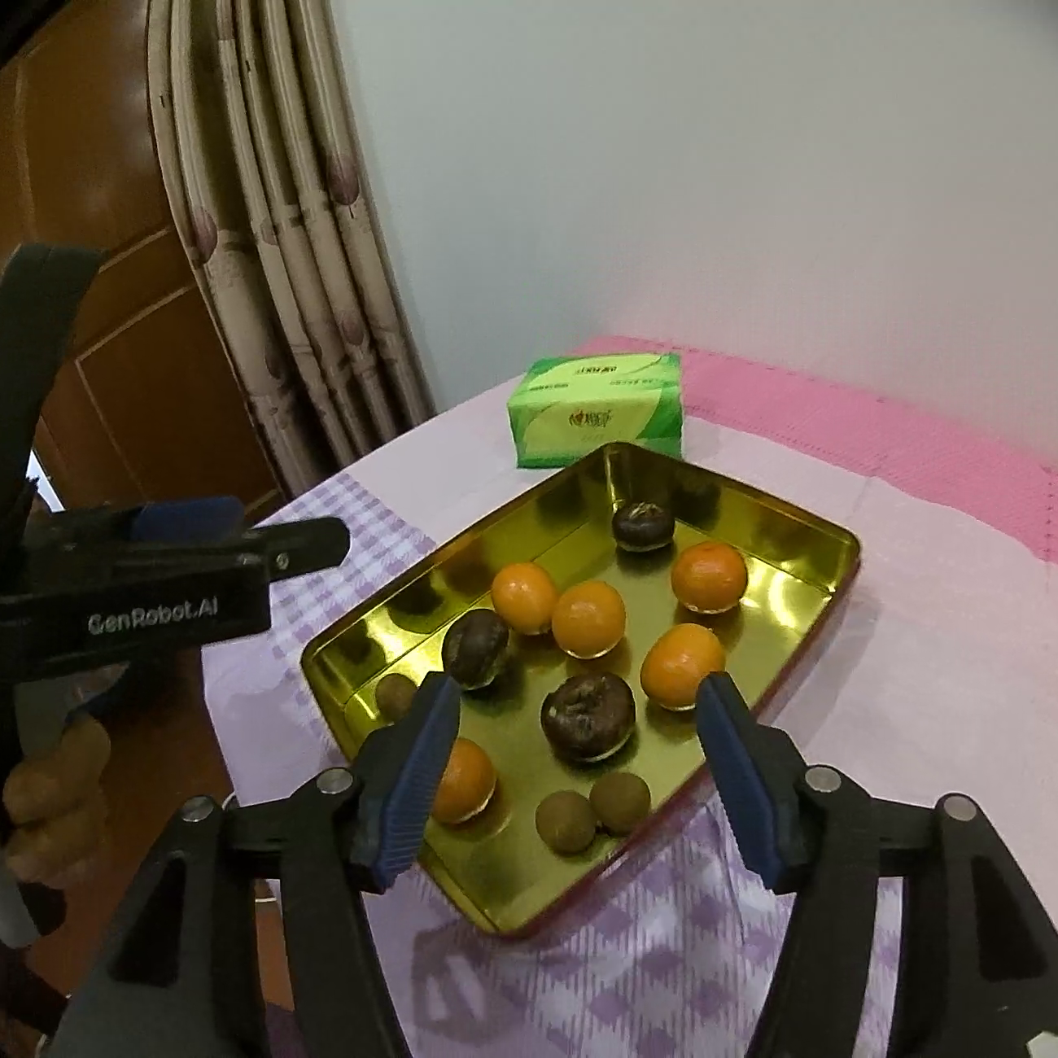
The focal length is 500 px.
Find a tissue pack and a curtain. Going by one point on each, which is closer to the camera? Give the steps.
Tissue pack: at (601, 412), depth ≈ 35.6 cm
Curtain: at (295, 286), depth ≈ 85.1 cm
Comparison: 35.6 < 85.1
Closer: tissue pack
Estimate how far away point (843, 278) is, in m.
0.372
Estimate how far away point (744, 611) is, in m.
0.256
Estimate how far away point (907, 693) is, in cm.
19.9
